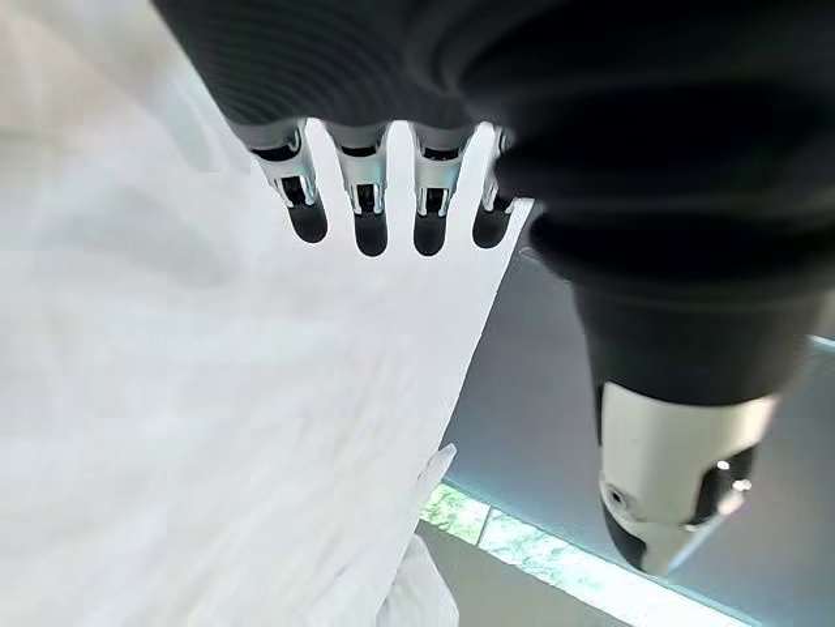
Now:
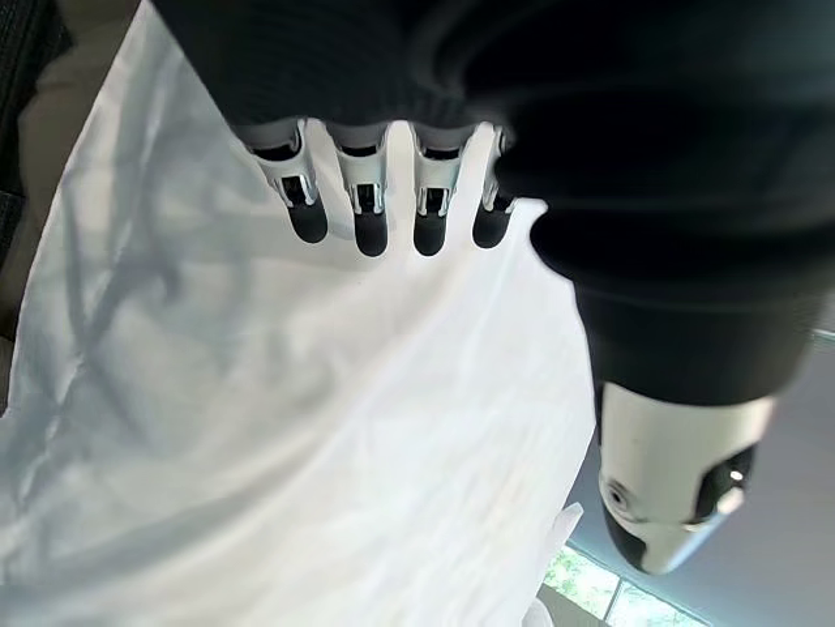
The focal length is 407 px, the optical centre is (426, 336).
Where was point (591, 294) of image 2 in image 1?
on the gripper
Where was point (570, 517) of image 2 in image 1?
[445, 457]
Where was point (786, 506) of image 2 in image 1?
hidden
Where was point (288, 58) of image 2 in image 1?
on the gripper
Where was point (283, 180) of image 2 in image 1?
on the gripper
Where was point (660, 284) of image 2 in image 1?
on the gripper
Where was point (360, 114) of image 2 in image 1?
on the gripper
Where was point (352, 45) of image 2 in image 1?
on the gripper
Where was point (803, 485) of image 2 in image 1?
hidden
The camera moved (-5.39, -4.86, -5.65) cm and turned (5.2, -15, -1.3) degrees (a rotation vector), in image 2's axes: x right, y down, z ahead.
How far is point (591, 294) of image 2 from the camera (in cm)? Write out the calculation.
Match in image 1: it moves with the camera, so can't triangulate
Depth by eye ≈ 6.4 cm
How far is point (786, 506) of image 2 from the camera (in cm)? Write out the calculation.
Match in image 1: hidden, so can't triangulate
Depth by eye ≈ 103.0 cm
